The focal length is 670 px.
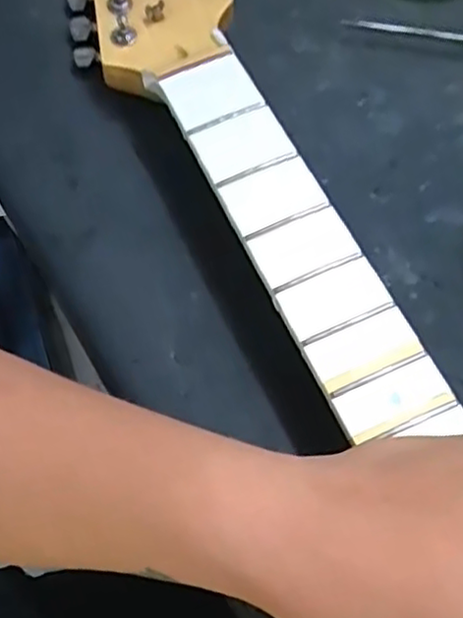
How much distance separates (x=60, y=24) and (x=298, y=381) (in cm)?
27.4

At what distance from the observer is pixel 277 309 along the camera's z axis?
0.313 m

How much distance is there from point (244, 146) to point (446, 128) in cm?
12.6

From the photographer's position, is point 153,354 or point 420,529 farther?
point 153,354

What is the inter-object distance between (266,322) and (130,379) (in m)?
0.076

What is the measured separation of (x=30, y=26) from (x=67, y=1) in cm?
2.7

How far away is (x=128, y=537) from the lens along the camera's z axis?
0.798 ft

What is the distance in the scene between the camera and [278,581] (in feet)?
0.723

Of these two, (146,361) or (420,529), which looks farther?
(146,361)

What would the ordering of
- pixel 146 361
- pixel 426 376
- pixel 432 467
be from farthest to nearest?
pixel 146 361
pixel 426 376
pixel 432 467

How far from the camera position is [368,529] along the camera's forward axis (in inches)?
8.77

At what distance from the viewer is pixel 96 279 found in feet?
1.198

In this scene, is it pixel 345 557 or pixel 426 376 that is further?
pixel 426 376

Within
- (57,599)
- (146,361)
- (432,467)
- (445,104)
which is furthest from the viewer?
(57,599)

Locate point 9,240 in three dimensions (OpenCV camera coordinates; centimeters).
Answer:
(-40.6, -11.8, 126.2)

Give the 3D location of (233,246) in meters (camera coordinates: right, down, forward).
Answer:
(0.001, -0.028, 0.333)

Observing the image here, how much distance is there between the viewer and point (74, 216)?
14.86 inches

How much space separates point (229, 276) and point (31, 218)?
0.125 m

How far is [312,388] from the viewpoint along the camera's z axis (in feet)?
0.988

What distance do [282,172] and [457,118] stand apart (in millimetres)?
124

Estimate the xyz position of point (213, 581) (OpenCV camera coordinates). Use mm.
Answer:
(-6, 100, 235)

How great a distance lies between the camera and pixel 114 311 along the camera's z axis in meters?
0.355

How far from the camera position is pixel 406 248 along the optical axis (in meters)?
0.372
